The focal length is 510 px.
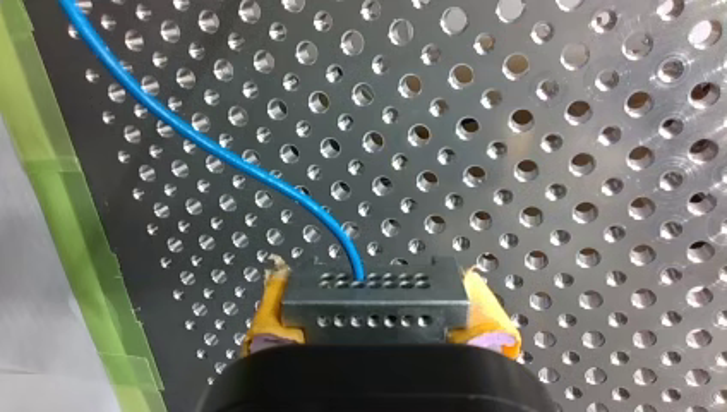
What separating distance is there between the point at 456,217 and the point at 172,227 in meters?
0.148

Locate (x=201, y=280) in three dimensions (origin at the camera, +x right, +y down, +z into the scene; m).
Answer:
(-0.089, 0.033, 0.280)

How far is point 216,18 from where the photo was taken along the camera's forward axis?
0.216m

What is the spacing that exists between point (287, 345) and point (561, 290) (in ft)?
0.551

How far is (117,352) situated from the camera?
0.325 meters

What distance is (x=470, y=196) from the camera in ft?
0.711

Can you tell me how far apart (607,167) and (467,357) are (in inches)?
5.68

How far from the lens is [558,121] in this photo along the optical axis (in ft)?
0.638

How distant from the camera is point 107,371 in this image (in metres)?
0.336

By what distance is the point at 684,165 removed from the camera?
7.43 inches

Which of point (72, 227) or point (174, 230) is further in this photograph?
point (72, 227)

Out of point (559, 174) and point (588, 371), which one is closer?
point (559, 174)

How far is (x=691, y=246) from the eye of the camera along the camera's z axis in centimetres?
20.2

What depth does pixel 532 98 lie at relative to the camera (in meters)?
0.194

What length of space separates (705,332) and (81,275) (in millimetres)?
321

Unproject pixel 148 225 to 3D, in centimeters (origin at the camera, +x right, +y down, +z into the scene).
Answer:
(-11.5, 0.3, 27.5)

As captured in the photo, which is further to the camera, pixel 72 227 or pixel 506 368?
pixel 72 227
